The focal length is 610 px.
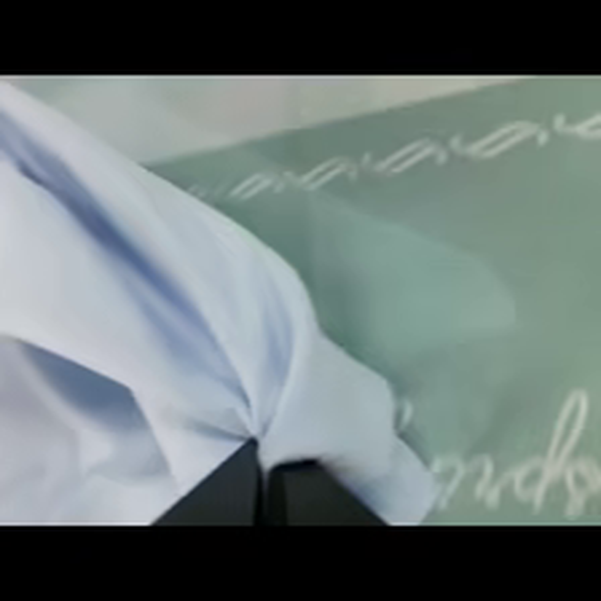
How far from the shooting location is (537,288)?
228 millimetres

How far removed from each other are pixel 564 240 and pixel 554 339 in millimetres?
37

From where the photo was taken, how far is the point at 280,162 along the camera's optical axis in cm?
27.3

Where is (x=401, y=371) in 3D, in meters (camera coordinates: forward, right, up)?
(0.263, 0.060, -0.016)

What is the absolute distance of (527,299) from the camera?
0.759 feet

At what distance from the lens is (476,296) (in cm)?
24.1

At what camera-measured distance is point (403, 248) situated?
252 millimetres

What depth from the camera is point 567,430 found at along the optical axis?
234 mm

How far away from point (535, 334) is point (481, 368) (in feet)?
0.081

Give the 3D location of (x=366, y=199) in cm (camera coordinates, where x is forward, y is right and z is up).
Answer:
(25.6, 4.4, 5.6)

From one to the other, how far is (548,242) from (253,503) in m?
0.152

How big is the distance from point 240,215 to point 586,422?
0.552 ft

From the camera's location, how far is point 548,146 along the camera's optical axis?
219mm

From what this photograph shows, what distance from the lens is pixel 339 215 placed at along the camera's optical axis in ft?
0.864

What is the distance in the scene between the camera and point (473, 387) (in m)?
0.248

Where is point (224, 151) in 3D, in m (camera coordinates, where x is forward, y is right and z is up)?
(0.286, -0.017, 0.085)

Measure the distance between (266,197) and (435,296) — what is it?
8.8 centimetres
